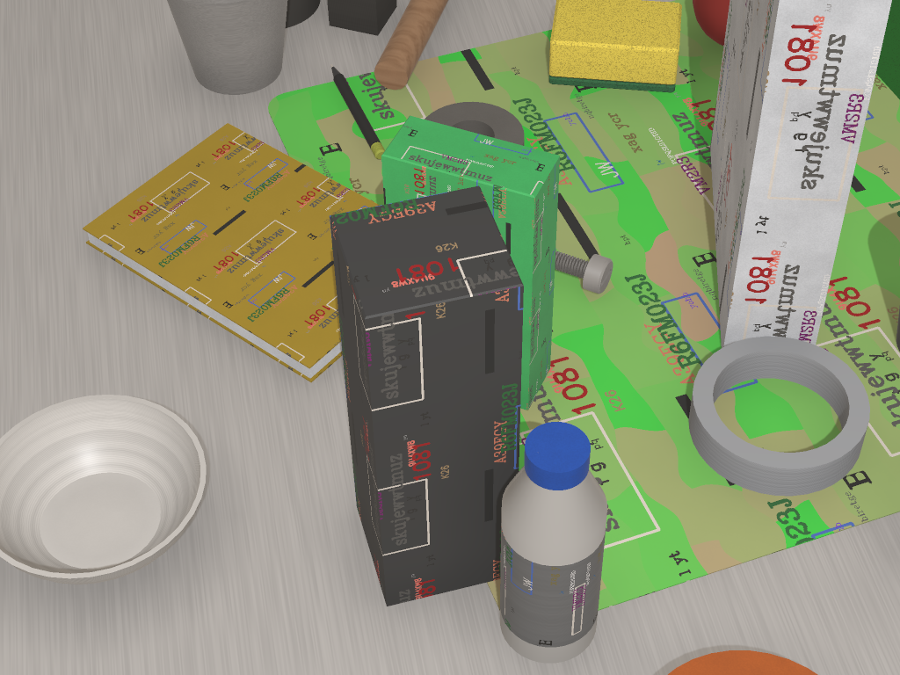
Comparing the pen at column 358, row 113 with the bowl at column 97, row 488, the nearer to the camera is the bowl.
Straight-line distance, the pen at column 358, row 113 to the bowl at column 97, row 488: 34.7 centimeters.
From the lens, the sponge at column 615, row 44 is about 111.3 centimeters away.
In this image, the depth of the book at column 240, row 244 is roughly 101.6 centimeters.
The Euclidean distance from the sponge at column 615, row 44 to the book at column 240, row 244 measures 30.1 centimeters.
The spot at pixel column 566, row 156 and the spot at pixel column 525, row 286 sit about 24.9 centimeters from each other.
In camera coordinates, the spot at pixel column 315, row 0 has a depth of 120.3 centimeters.
Measured point to point, the spot at pixel column 252, row 34 and the spot at pixel column 125, row 439 are 33.1 centimeters apart.
